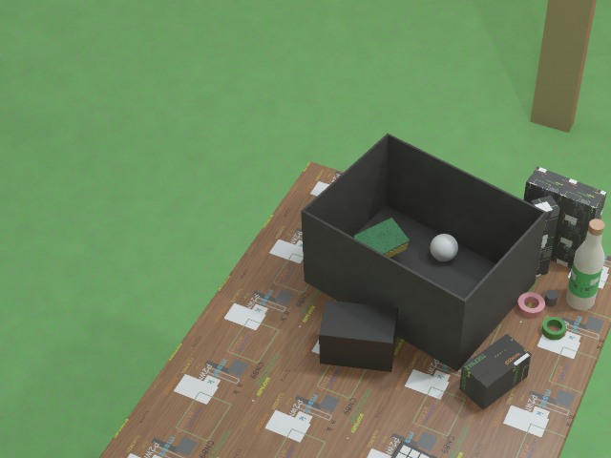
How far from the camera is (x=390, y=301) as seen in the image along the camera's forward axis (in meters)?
2.30

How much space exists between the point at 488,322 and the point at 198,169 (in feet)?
6.30

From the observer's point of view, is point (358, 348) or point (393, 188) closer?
point (358, 348)

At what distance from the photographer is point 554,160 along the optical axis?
401.0cm

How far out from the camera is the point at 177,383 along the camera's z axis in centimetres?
230.1

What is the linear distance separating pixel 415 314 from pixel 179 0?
9.283 feet

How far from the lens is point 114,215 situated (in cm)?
388.8

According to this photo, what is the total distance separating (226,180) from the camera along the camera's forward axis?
398.9 cm

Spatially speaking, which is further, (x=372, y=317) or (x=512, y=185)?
(x=512, y=185)

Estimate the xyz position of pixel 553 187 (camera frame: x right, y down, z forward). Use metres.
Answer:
(0.518, -0.087, 2.373)

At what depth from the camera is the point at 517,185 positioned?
12.889 ft

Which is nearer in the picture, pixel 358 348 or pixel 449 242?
pixel 358 348

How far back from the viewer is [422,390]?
2.27 meters

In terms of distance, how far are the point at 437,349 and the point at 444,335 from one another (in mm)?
57

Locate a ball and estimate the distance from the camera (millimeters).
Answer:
[444, 247], 2460 millimeters

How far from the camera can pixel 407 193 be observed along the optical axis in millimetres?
2551

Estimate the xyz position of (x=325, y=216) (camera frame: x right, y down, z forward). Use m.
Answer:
(0.042, -0.027, 2.407)

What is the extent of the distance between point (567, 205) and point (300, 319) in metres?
0.61
